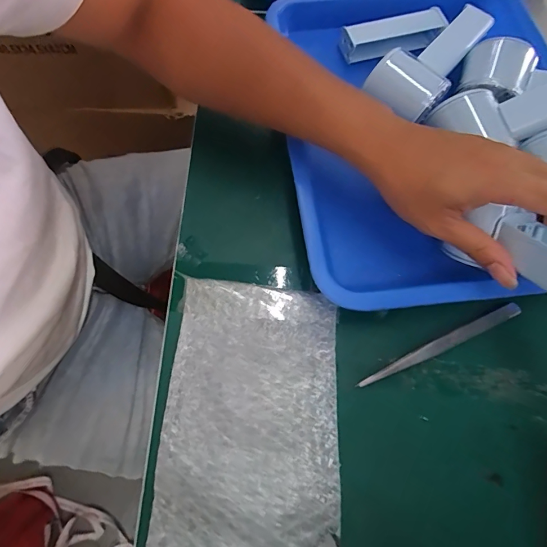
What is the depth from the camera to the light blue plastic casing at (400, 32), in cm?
40.5
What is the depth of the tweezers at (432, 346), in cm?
30.0
